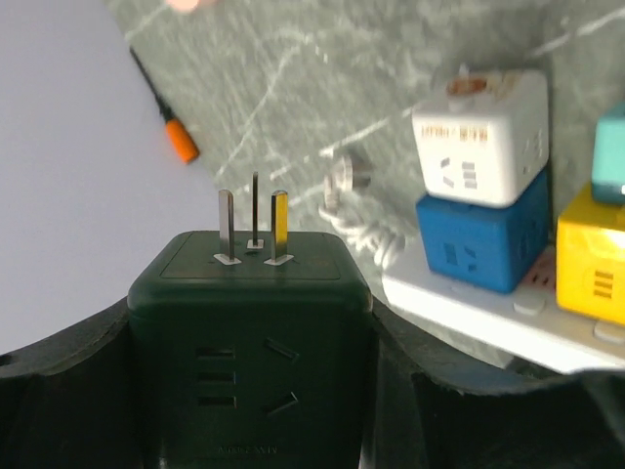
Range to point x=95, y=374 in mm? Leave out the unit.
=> 77
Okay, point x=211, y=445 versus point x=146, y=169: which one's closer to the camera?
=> point x=211, y=445
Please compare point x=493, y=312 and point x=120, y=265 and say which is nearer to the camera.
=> point x=493, y=312
